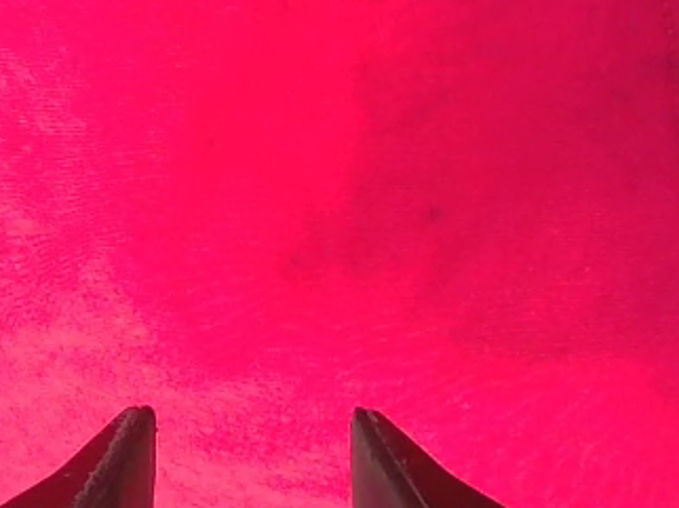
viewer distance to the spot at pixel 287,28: 13.9 cm
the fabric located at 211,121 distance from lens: 14.8 cm
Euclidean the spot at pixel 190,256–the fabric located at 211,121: 2.9 cm
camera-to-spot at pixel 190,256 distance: 16.2 cm
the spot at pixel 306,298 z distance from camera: 16.1 cm
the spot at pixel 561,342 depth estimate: 15.5 cm
